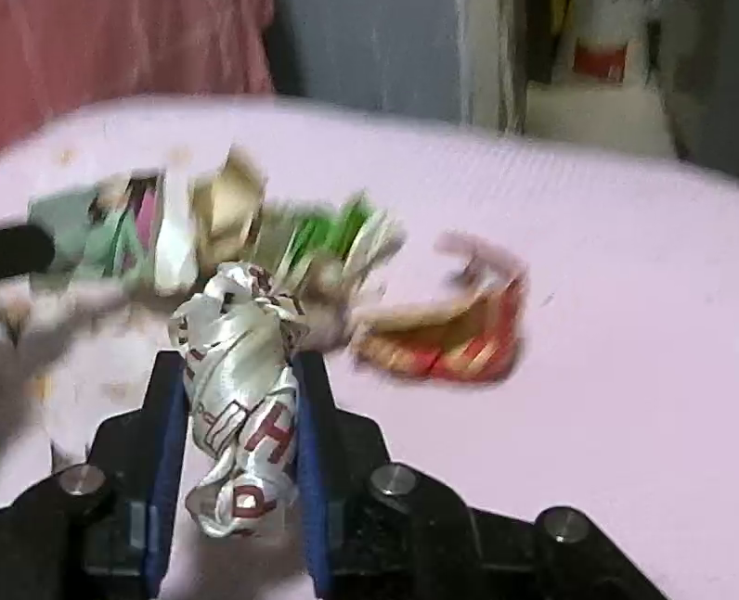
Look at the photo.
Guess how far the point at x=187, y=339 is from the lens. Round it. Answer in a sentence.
Its depth is about 12 cm.
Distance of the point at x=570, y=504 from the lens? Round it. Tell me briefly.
Around 13 cm.
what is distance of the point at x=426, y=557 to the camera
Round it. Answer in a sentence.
I'd estimate 7 cm.
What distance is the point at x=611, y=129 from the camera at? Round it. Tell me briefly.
Approximately 119 cm.
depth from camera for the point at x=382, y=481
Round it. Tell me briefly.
Approximately 8 cm.
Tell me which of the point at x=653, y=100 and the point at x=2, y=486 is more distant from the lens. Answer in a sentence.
The point at x=653, y=100 is more distant.
